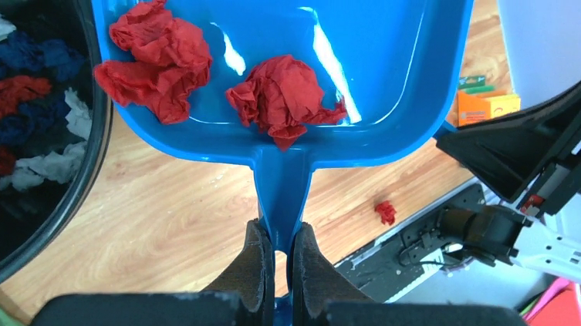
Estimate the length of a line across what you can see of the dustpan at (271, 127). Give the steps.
Actual size ≈ 10.6 cm
Edges: (130, 127), (440, 127)
Size in pixels = 440 − 130 = 310 px
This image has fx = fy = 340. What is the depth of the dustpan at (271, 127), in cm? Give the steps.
Distance from the camera = focal length × actual size / size in pixels = 340 × 10.6 / 310 = 11.6 cm
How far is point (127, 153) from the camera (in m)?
0.411
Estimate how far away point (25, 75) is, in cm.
34.9
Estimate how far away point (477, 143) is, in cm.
27.2
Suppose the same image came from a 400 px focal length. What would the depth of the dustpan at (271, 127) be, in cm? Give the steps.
Distance from the camera = focal length × actual size / size in pixels = 400 × 10.6 / 310 = 13.7 cm
